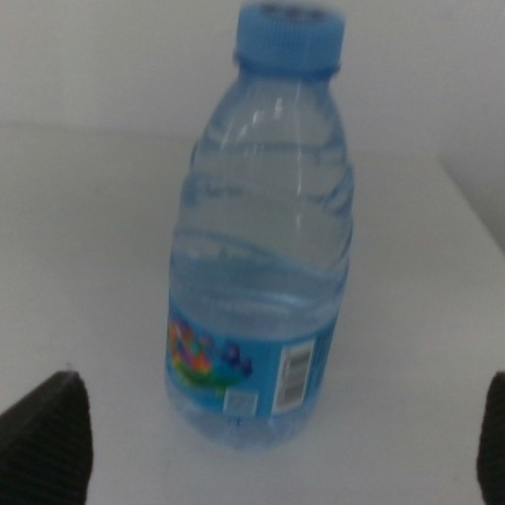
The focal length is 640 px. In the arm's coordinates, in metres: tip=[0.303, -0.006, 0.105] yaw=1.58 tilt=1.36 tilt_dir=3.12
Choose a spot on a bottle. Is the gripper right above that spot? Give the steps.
Bottle: at (258, 258)
Spot straight below the gripper: below the picture
Error right in the picture ≈ 0.000 m
Error up in the picture ≈ 0.096 m
Picture right, in the arm's axes = (cos(yaw), sin(yaw)) = (cos(1.58), sin(1.58)) = (-0.009, 1.000)
Picture up, in the arm's axes = (-sin(yaw), cos(yaw)) = (-1.000, -0.009)
Move = error right × picture right + error up × picture up = 0.000 × (-0.009, 1.000) + 0.096 × (-1.000, -0.009) = (-0.096, -0.001) m
Goal = tip + move = (0.303, -0.006) + (-0.096, -0.001) = (0.207, -0.007) m
Length of the move = √((-0.096)² + (-0.001)²) = 0.096 m
Lined up (within 0.02 m)? 0.096 ≥ 0.02, so no
